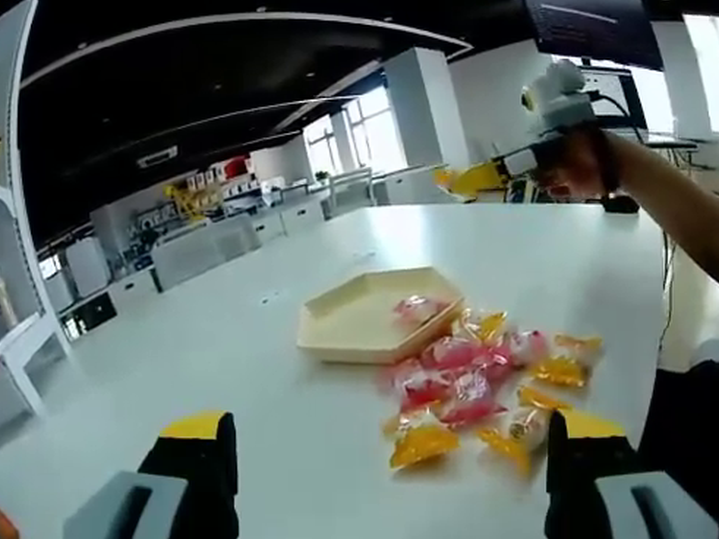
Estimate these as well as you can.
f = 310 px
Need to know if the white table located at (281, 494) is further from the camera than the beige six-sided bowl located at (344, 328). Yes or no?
No.
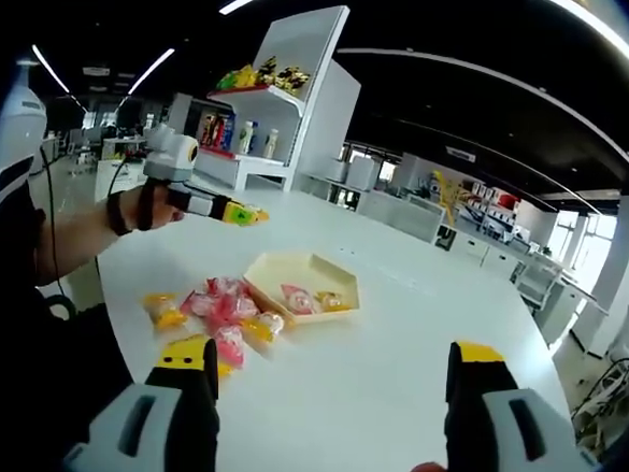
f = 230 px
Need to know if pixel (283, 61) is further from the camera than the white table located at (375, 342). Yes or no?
Yes.
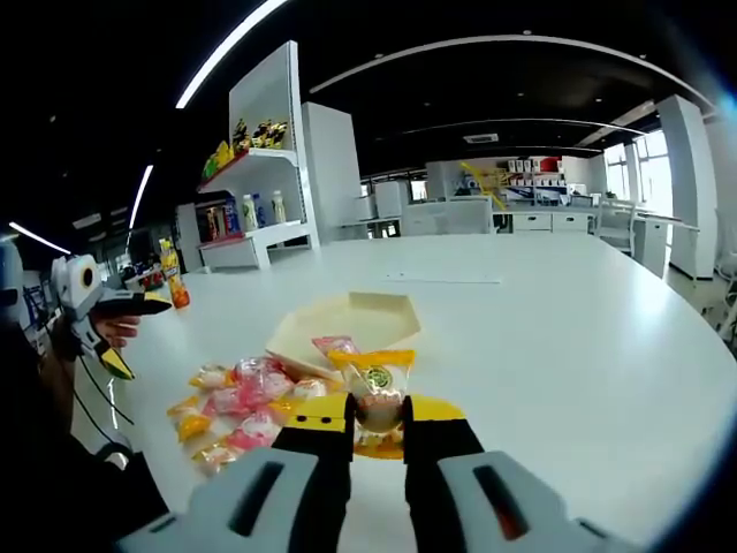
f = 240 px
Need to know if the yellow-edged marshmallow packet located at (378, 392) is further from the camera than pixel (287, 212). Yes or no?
No.
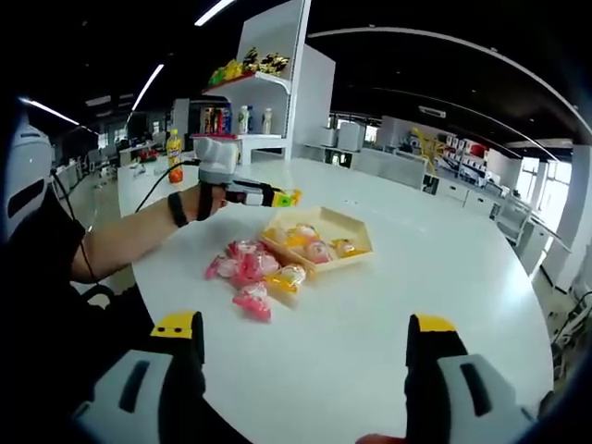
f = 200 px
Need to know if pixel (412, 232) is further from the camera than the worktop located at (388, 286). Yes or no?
Yes.
